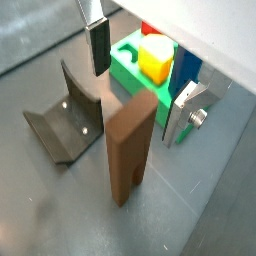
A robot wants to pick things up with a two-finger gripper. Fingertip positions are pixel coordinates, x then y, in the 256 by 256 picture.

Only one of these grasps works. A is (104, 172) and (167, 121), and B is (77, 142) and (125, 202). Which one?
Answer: A

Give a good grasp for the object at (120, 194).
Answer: [[96, 144], [165, 134]]

